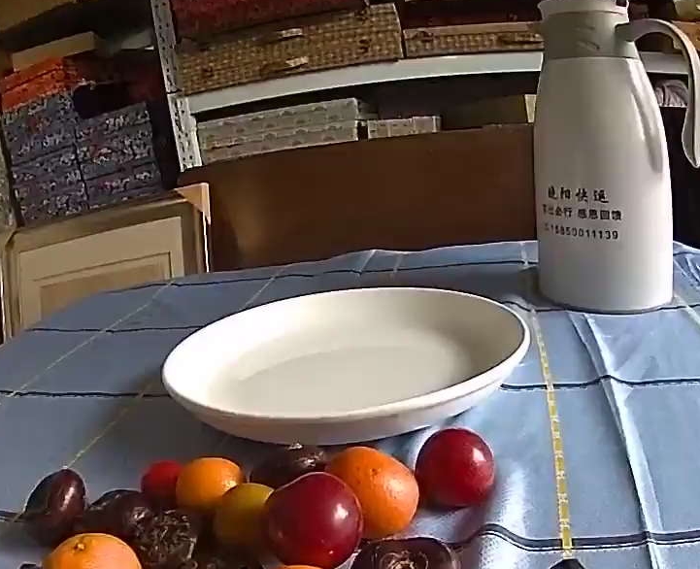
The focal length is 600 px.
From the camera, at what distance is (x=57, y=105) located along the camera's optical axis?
4.970 feet

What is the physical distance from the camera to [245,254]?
1421 mm

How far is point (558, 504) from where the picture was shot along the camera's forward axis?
0.262 metres

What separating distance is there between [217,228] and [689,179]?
109.9 centimetres

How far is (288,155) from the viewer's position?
4.528 ft

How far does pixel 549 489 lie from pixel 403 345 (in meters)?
0.209

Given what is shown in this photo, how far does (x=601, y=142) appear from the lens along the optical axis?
1.604 ft

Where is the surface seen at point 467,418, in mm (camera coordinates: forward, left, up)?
(357, -73, -81)

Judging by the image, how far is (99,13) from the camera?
152.8 cm

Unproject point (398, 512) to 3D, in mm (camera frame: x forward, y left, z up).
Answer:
(242, -22, -96)

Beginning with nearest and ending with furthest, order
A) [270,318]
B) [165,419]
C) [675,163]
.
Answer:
[165,419] → [270,318] → [675,163]

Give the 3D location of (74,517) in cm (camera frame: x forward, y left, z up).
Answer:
(26.5, 14.1, -11.5)

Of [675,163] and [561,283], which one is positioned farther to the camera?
[675,163]

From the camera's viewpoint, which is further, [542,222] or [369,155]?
[369,155]

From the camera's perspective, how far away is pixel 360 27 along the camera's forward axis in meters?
1.271

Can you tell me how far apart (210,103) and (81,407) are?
3.595 ft

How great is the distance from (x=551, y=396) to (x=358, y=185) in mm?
1035

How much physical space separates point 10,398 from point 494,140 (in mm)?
1109

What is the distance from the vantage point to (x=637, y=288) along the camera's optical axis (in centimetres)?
50.6

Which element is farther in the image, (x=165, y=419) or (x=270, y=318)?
(x=270, y=318)

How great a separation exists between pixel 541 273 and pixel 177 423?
1.250 ft

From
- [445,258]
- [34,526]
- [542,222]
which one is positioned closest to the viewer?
[34,526]

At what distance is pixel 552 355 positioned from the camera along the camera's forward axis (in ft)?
1.433
